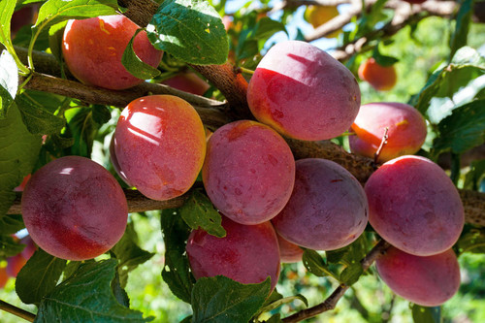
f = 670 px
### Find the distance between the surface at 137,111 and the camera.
0.341 m

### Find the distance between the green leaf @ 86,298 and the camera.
0.299 m

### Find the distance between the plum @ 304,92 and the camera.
0.347 m

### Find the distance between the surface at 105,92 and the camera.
0.363 m

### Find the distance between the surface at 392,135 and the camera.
0.431 m

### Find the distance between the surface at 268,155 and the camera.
0.345 m

